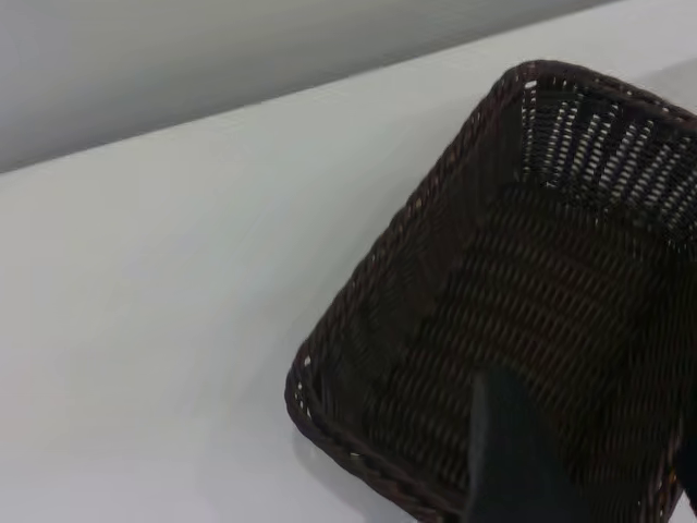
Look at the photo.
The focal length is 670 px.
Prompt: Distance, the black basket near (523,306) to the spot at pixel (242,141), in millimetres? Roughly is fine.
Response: 311

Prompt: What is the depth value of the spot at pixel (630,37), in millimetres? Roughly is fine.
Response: 660

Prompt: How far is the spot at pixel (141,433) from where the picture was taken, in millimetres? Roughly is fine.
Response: 503

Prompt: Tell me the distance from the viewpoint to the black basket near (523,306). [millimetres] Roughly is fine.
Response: 498

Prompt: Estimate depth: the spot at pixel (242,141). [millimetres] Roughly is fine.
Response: 639

